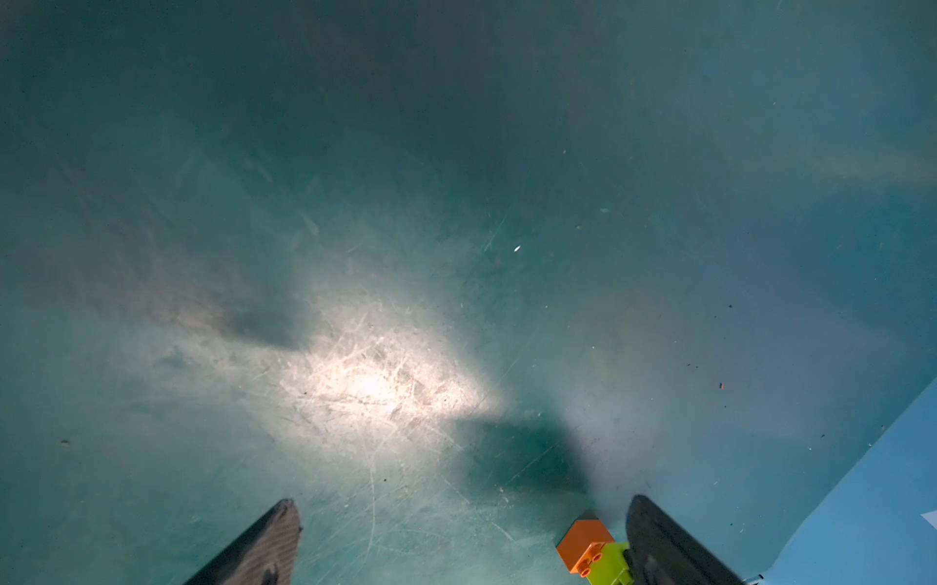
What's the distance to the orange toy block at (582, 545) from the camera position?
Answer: 9.8 in or so.
